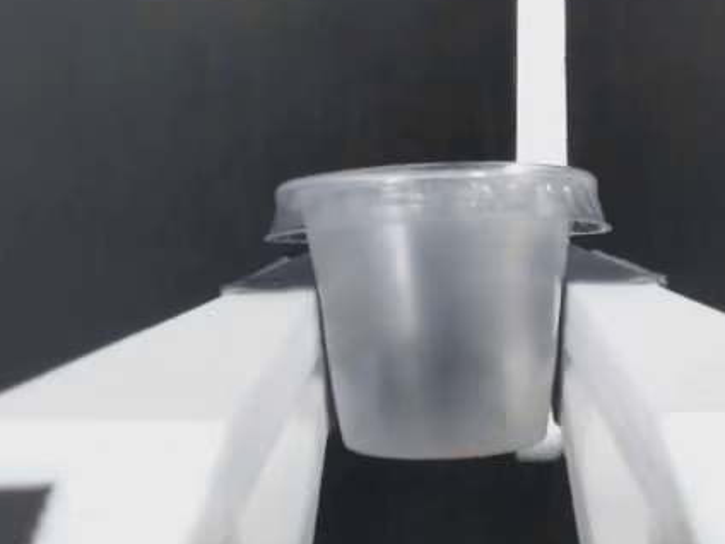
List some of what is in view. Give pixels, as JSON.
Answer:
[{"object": "cup", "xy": [433, 322]}]

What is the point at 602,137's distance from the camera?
0.194 meters

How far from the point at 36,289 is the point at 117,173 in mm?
25

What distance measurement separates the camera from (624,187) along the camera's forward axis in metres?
0.190

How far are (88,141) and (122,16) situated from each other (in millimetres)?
28

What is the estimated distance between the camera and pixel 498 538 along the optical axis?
16.9 centimetres

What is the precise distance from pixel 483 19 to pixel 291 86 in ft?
0.127

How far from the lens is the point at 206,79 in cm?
20.7

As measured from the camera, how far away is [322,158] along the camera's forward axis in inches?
7.80

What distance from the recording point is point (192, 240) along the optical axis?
0.638 feet

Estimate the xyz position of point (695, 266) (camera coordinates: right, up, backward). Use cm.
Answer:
(5.7, 0.1, -18.3)

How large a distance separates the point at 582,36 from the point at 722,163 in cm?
3.6

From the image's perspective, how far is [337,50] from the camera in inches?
8.14

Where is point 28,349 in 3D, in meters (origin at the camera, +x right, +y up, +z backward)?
(-0.056, -0.013, -0.190)

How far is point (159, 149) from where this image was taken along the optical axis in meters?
0.202
